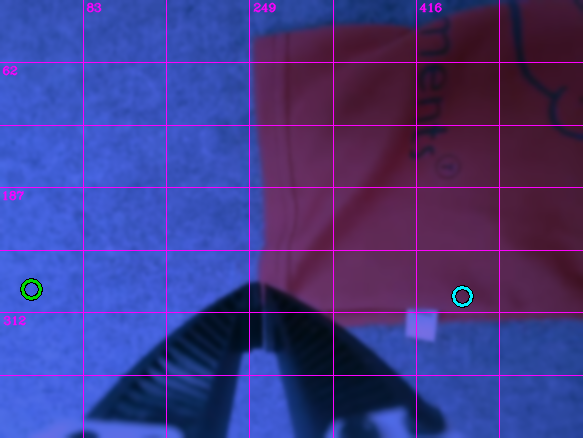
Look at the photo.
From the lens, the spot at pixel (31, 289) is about 27 centimetres away.
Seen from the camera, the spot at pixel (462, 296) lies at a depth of 20 centimetres.
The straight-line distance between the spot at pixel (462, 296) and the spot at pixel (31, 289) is 26 centimetres.
